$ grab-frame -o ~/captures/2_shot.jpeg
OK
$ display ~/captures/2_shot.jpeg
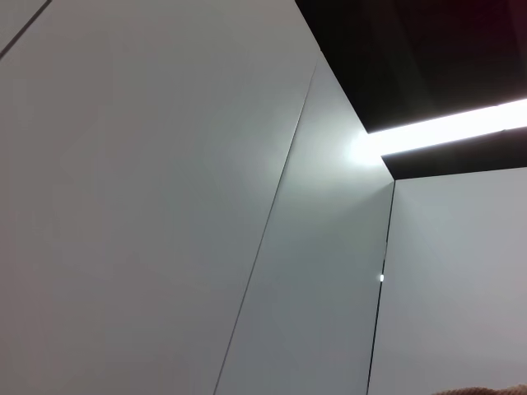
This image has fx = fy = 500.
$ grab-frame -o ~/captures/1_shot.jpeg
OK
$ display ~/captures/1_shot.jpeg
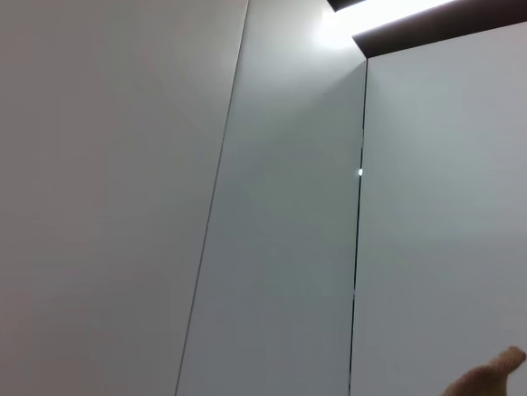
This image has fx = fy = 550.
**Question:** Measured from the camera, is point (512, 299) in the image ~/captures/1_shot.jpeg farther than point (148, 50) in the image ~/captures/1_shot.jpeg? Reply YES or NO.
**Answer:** YES.

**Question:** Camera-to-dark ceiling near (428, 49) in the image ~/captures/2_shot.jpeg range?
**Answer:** The distance between the lens and the dark ceiling near (428, 49) in the image ~/captures/2_shot.jpeg is 2217 mm.

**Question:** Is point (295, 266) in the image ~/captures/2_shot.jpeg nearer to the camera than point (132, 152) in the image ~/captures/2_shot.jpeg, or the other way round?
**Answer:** For point (132, 152) in the image ~/captures/2_shot.jpeg versus point (295, 266) in the image ~/captures/2_shot.jpeg, closer to the camera is point (132, 152) in the image ~/captures/2_shot.jpeg.

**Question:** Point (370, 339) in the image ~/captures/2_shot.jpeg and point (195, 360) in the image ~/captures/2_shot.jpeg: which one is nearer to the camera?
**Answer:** The nearer to the camera, of point (370, 339) in the image ~/captures/2_shot.jpeg and point (195, 360) in the image ~/captures/2_shot.jpeg, is point (195, 360) in the image ~/captures/2_shot.jpeg.

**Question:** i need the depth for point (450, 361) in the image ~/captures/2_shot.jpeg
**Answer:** Point (450, 361) in the image ~/captures/2_shot.jpeg is at a depth of 941 mm.

